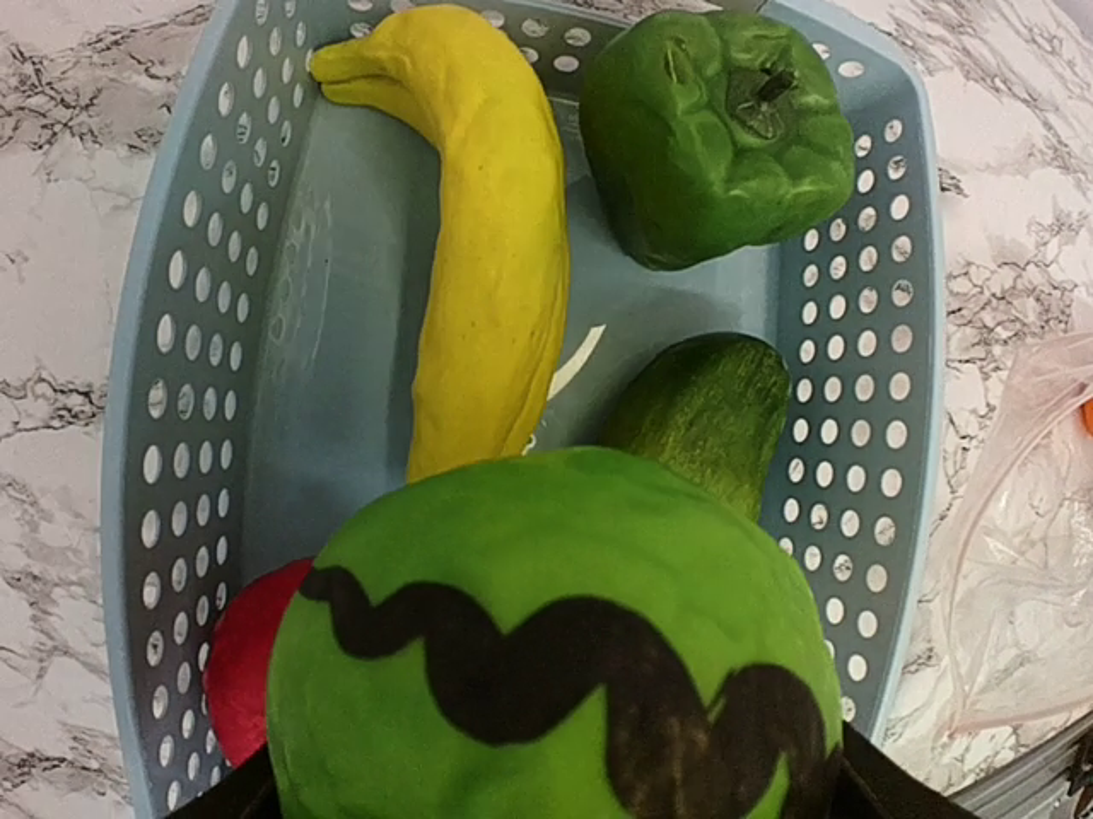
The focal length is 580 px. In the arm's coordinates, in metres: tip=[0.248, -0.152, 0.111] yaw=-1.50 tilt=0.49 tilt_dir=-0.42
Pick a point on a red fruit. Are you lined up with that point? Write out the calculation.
Red fruit: pixel (236, 669)
Spot straight below the gripper: (489, 572)
Error right in the image ≈ -0.074 m
Error up in the image ≈ -0.010 m
Image right, in the arm's axes = (cos(yaw), sin(yaw)) = (cos(-1.50), sin(-1.50)) = (0.071, -0.997)
Image up, in the arm's axes = (-sin(yaw), cos(yaw)) = (0.997, 0.071)
Move = error right · image right + error up · image up = -0.074 · (0.071, -0.997) + (-0.010) · (0.997, 0.071) = (-0.015, 0.073) m
Target = tip + move = (0.248, -0.152) + (-0.015, 0.073) = (0.233, -0.079) m
Length of the move = √((-0.015)² + 0.073²) = 0.075 m
Lined up (within 0.02 m)? 0.075 ≥ 0.02, so no
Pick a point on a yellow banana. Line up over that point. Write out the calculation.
Yellow banana: pixel (434, 67)
Spot straight below the gripper: (489, 572)
Error right in the image ≈ -0.021 m
Error up in the image ≈ 0.149 m
Image right, in the arm's axes = (cos(yaw), sin(yaw)) = (cos(-1.50), sin(-1.50)) = (0.071, -0.997)
Image up, in the arm's axes = (-sin(yaw), cos(yaw)) = (0.997, 0.071)
Move = error right · image right + error up · image up = -0.021 · (0.071, -0.997) + 0.149 · (0.997, 0.071) = (0.147, 0.032) m
Target = tip + move = (0.248, -0.152) + (0.147, 0.032) = (0.395, -0.120) m
Length of the move = √(0.147² + 0.032²) = 0.150 m
Lined up before moving (within 0.02 m)? 0.150 ≥ 0.02, so no
